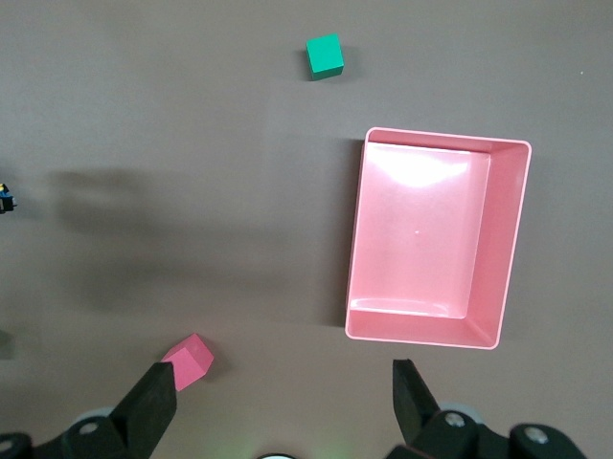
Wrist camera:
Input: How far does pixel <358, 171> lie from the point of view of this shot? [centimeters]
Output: 63.8
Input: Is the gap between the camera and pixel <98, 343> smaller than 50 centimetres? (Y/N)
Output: N
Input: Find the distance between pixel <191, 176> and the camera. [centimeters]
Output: 64.2
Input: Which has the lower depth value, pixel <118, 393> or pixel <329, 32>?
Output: pixel <329, 32>
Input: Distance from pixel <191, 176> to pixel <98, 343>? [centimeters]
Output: 36.6
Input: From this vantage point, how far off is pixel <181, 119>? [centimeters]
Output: 62.8
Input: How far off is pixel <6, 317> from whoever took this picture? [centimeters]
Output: 68.6
